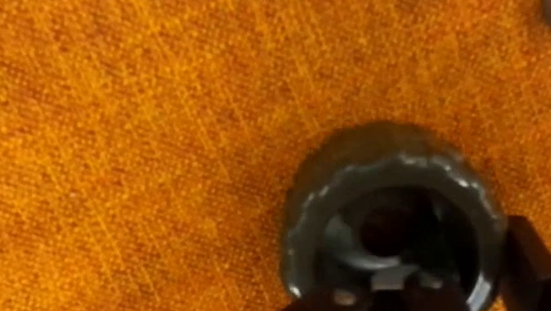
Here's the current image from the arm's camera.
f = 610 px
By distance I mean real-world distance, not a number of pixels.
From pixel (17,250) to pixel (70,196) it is 2 cm.
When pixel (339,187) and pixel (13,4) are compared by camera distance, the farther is pixel (13,4).
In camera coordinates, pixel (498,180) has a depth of 16 cm.
